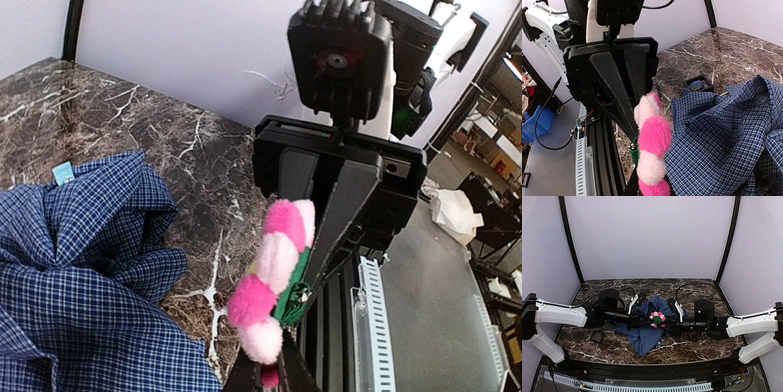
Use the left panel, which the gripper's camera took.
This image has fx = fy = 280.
The off-center distance of the light-blue tag at (63, 173) from the gripper centerline is 18.9 cm left.
In the wrist camera frame, the gripper points at the brooch at (273, 278) by going up.
To point right at the light-blue tag at (63, 173), the image-frame shift for the gripper is up.
Relative to my fingers, the garment at (73, 270) is on my left.
The lateral shift required before the jaws line up with the brooch at (273, 278) is 0.2 cm right.
Ignoring sideways offset, the garment at (73, 270) is ahead of the fingertips along the gripper's axis by 6.7 cm.
